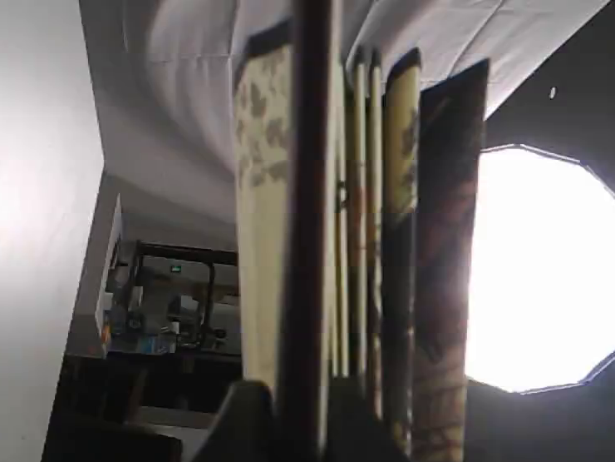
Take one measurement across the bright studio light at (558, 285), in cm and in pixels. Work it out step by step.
Physical size ≈ 87.3 cm
Opposite edges: (550, 387), (569, 160)
Size in the image = √((569 − 550)² + (387 − 160)²) = 228 px
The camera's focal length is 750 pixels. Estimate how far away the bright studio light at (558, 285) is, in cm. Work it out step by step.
Distance from the camera = focal length × physical size ÷ size in the image = 750 × 87.3 ÷ 228 = 287.2 cm
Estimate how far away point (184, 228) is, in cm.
283.6
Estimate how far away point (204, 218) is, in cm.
273.1
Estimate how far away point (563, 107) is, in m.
3.674
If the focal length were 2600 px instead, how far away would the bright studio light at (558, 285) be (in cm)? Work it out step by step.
Distance from the camera = focal length × physical size ÷ size in the image = 2600 × 87.3 ÷ 228 = 995.5 cm
